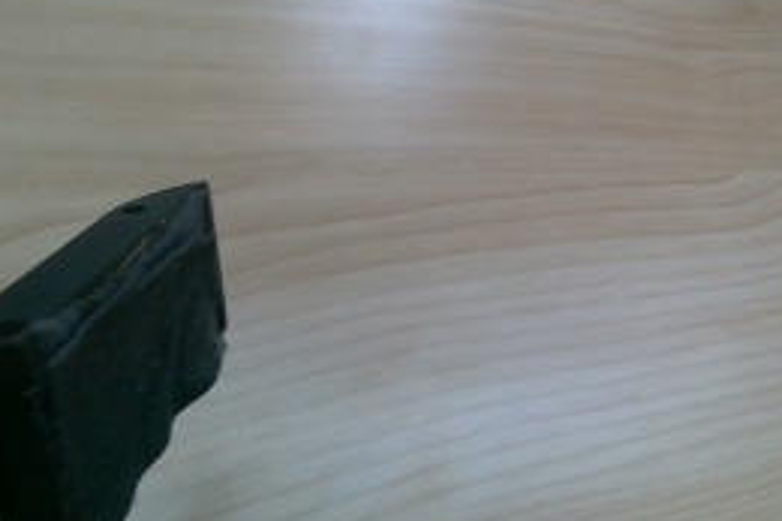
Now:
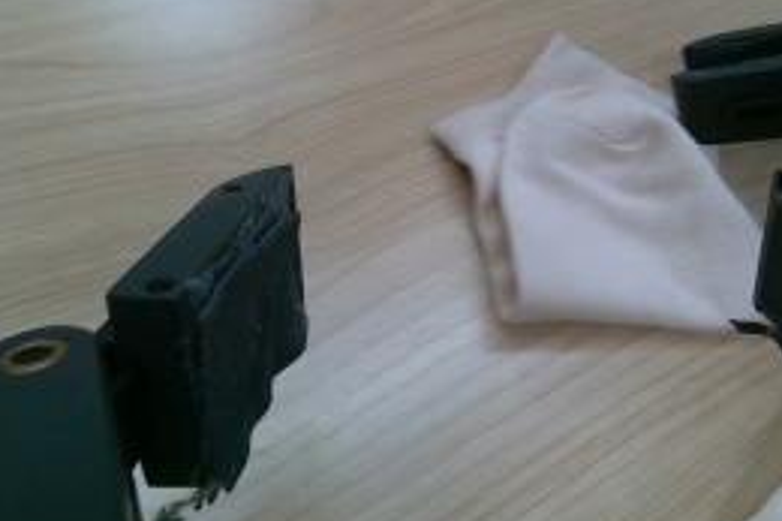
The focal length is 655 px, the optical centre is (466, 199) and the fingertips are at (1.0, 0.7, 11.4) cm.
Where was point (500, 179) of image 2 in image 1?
out of view
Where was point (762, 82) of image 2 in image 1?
out of view
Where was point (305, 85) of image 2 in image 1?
[748, 54]
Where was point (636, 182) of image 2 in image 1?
out of view
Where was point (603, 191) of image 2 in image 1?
out of view
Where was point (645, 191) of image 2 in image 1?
out of view
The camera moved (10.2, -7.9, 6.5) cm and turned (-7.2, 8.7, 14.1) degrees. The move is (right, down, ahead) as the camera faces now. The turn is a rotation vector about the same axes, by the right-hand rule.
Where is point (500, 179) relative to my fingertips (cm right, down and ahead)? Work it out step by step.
Match in image 1: out of view, so can't triangulate
Depth ≈ 19.2 cm
Right of the camera = (x − centre x) × depth ÷ focal length = (500 − 466) × 19.2 ÷ 655 = 1.0 cm
Down from the camera = (y − centre y) × depth ÷ focal length = (179 − 199) × 19.2 ÷ 655 = -0.6 cm
From the fingertips = (right, down, depth) − fingertips = (1.0, -0.6, 19.2) − (1.0, 0.7, 11.4) = (0.0, -1.3, 7.8) cm
Between the fingers? no
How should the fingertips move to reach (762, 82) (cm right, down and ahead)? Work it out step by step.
Match in image 1: out of view, so can't triangulate
Depth ≈ 19.2 cm
Right of the camera = (x − centre x) × depth ÷ focal length = (762 − 466) × 19.2 ÷ 655 = 8.7 cm
Down from the camera = (y − centre y) × depth ÷ focal length = (82 − 199) × 19.2 ÷ 655 = -3.4 cm
From the fingertips = (right, down, depth) − fingertips = (8.7, -3.4, 19.2) − (1.0, 0.7, 11.4) = (7.7, -4.1, 7.8) cm
Between the fingers? no
